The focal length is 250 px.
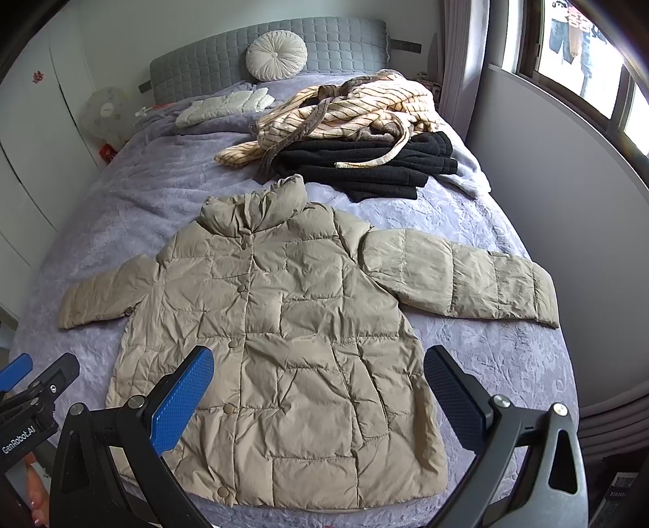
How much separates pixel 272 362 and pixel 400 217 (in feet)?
1.266

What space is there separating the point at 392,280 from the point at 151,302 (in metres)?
0.448

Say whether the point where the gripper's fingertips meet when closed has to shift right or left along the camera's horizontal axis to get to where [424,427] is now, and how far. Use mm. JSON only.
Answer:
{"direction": "right", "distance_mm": 131}

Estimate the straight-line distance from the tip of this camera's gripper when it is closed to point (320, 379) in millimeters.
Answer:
209

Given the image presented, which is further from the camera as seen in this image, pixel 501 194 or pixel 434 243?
pixel 501 194

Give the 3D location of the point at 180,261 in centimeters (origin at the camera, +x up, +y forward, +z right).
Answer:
(2.6, 46.2, -29.4)

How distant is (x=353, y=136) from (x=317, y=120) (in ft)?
0.327

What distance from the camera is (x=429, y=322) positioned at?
373 mm

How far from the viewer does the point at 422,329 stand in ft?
1.211

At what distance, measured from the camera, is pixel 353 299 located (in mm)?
379

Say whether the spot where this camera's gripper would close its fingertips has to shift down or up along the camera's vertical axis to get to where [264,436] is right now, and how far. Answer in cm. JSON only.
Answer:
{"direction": "down", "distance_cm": 16.6}

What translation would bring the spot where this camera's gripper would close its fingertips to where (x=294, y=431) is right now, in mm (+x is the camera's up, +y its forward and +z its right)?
(-162, 138, -34)

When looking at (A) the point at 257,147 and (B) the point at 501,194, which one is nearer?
(A) the point at 257,147

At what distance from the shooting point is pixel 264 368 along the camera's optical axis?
1.052 ft

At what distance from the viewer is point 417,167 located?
1.775 feet

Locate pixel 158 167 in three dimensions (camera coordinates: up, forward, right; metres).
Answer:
(0.453, 0.818, -0.686)

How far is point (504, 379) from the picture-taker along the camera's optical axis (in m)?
0.290

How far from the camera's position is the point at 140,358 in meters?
0.339

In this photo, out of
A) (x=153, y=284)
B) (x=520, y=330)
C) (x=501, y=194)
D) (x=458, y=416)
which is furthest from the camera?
(x=501, y=194)

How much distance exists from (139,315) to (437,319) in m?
0.554

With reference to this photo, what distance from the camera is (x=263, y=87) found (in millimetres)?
1133

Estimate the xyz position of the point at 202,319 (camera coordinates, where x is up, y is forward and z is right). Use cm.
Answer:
(-7.6, 38.2, -20.0)

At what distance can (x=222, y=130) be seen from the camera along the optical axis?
0.900 metres

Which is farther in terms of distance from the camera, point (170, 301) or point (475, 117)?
point (475, 117)

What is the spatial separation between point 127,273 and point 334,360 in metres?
0.502

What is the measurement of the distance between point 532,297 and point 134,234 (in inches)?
38.97

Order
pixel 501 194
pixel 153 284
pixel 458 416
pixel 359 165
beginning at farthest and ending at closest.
pixel 501 194 → pixel 359 165 → pixel 153 284 → pixel 458 416
